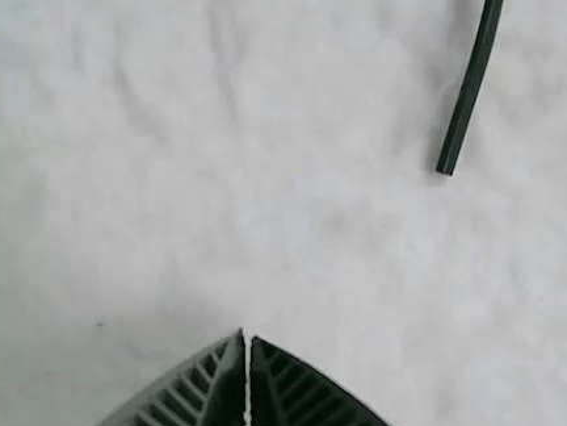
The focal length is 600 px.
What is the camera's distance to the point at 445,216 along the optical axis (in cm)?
16.2

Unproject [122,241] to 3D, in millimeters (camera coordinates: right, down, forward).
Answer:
(-43, 8, 159)

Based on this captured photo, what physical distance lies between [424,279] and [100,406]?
0.092m

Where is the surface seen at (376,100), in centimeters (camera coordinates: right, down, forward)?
(2.5, -3.1, 16.6)

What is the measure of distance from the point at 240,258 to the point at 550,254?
0.270 ft

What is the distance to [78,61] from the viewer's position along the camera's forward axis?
16.4 centimetres

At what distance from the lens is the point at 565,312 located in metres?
0.158

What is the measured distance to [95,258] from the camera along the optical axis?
0.518 ft

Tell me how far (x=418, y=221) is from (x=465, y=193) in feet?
0.049

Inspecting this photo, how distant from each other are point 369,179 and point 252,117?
3.6cm

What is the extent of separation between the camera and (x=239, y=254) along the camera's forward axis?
16.0 centimetres

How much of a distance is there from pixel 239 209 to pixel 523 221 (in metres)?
0.076

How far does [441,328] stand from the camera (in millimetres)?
158

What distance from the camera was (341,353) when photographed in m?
0.155

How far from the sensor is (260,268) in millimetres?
159

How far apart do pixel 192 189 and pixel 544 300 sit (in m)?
0.098

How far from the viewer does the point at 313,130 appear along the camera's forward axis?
0.538 feet

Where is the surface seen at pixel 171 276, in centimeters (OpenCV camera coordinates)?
(-3.0, 1.7, 15.8)
